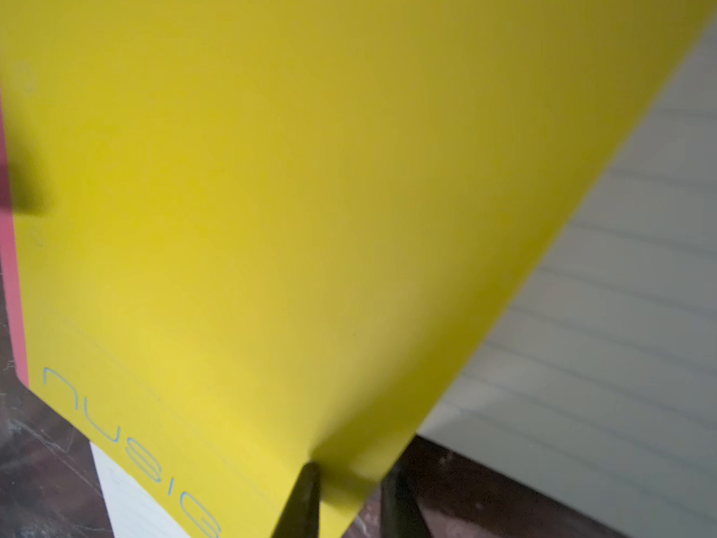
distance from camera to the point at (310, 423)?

9.3cm.

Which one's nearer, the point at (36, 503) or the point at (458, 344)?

The point at (458, 344).

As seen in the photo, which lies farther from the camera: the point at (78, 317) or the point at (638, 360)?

The point at (78, 317).

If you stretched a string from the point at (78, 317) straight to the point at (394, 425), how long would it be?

11.2cm.

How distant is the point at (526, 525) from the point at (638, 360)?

4.6cm.

